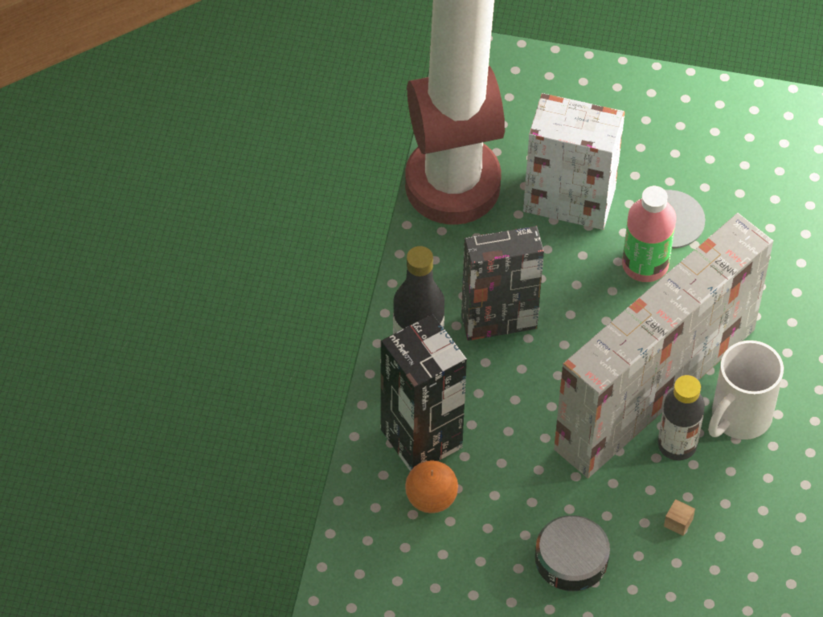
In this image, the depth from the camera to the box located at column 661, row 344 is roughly 3.20 metres.
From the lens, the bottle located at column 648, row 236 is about 3.38 metres away.
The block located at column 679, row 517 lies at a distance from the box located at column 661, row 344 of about 0.21 metres.
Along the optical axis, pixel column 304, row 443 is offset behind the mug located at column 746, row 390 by 0.91 metres.
